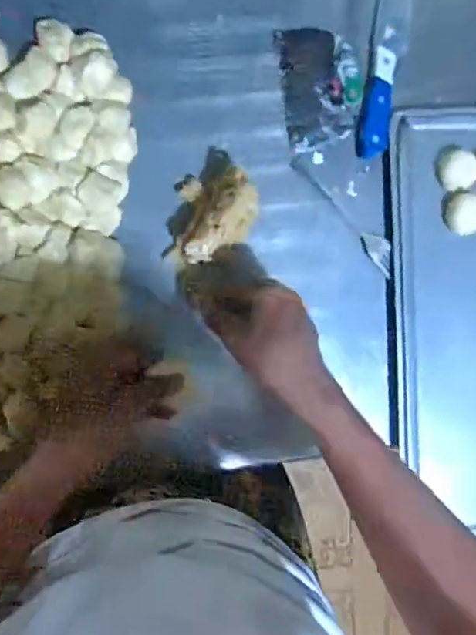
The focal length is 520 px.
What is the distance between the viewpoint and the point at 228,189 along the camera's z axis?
1.641 ft

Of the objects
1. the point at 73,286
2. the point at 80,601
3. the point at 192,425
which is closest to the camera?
the point at 80,601

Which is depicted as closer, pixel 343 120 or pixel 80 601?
pixel 80 601

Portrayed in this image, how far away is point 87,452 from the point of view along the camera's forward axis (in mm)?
501

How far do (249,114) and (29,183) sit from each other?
242 millimetres

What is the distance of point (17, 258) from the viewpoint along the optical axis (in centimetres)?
48.0

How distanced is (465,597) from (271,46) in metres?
0.519

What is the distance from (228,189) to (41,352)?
243 millimetres

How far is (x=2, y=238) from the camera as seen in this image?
46.2 centimetres

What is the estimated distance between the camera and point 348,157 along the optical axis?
1.851 feet

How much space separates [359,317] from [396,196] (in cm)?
13.5

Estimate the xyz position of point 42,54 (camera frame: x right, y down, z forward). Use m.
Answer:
(-0.190, -0.257, 0.482)

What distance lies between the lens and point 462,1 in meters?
0.648

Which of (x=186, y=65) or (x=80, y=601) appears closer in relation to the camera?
(x=80, y=601)

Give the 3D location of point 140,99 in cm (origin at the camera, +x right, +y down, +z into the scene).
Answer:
(-10.4, -23.0, 53.4)

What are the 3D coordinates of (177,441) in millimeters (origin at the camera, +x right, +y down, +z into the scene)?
(-64, 129, 539)

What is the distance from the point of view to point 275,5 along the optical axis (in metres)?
0.545

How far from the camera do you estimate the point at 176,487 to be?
52.7cm

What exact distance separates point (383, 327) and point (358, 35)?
31.3 cm

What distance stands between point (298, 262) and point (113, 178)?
8.79 inches

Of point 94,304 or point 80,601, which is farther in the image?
point 94,304

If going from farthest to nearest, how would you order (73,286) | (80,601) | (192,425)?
(192,425) → (73,286) → (80,601)

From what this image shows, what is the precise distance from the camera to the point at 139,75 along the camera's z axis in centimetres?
53.4
